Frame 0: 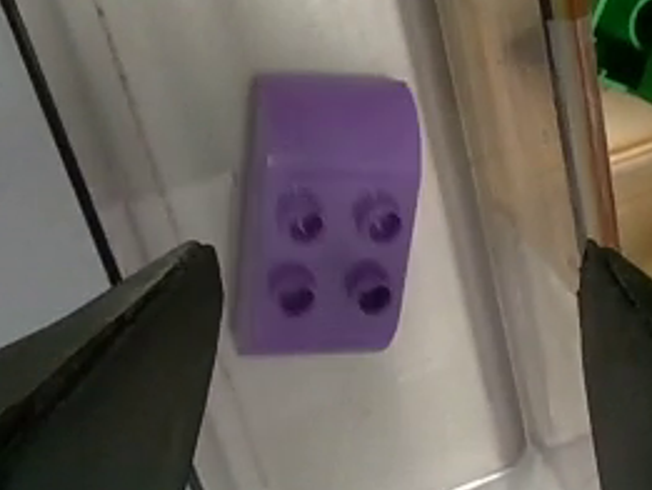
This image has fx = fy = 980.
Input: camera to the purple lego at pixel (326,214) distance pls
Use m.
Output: 0.195
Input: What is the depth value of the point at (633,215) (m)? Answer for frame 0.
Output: 0.233
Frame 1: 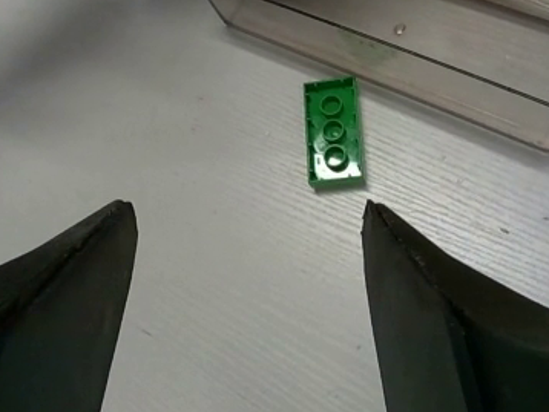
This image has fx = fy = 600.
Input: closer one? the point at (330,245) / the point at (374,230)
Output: point at (374,230)
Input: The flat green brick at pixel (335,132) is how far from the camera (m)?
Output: 0.352
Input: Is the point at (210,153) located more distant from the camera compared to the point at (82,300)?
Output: yes
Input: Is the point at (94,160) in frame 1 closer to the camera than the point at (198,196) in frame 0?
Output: no
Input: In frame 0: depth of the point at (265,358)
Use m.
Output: 0.233
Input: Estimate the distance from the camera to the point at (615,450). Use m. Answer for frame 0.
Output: 0.123
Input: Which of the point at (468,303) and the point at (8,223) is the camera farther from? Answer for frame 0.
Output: point at (468,303)
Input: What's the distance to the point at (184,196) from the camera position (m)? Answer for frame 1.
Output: 0.376
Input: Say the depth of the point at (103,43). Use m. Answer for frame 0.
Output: 0.195
